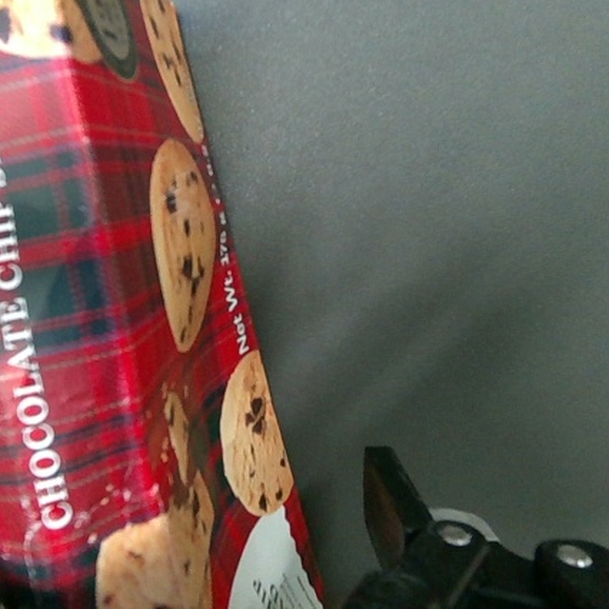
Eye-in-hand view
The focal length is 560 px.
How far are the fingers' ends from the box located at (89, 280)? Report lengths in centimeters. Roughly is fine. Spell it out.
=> Ten centimetres
